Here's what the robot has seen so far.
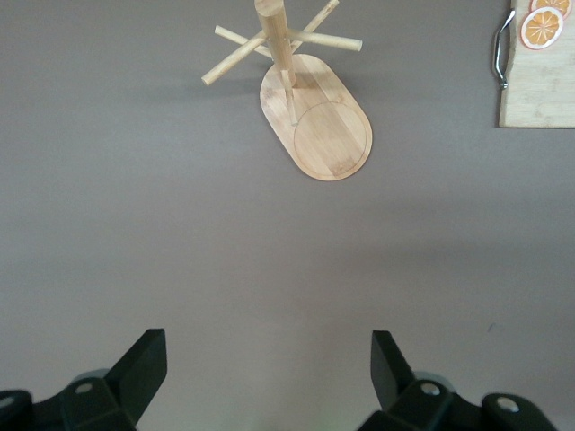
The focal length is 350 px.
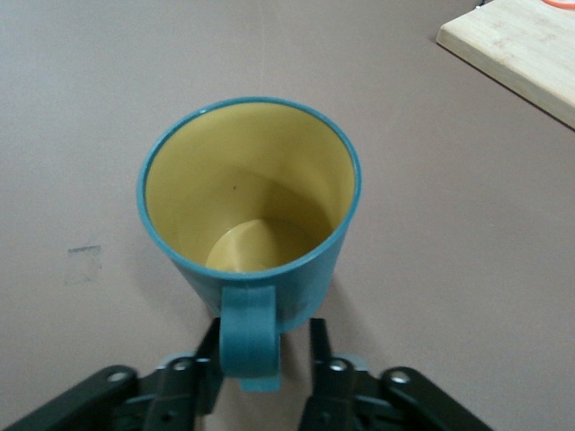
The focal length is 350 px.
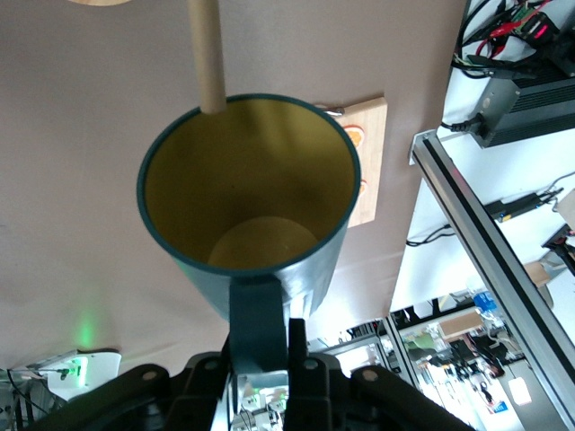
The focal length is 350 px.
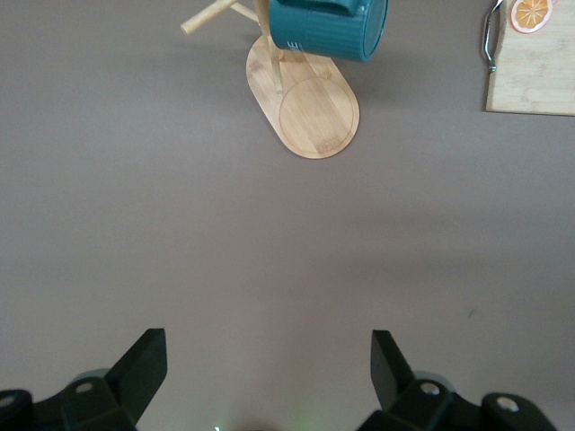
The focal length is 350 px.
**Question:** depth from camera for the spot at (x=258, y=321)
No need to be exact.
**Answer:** 25 in

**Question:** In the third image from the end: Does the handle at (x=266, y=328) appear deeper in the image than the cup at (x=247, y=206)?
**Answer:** nope

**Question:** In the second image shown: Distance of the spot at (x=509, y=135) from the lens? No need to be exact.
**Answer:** 11 in

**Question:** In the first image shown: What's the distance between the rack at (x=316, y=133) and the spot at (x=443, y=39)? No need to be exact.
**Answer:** 10 in

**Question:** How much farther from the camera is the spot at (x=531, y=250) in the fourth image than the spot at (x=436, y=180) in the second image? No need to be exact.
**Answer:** 14 in

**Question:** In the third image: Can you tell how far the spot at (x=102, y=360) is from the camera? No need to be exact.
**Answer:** 41 in

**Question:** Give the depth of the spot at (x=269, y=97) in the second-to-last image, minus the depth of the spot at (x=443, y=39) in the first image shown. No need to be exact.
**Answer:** -16 in

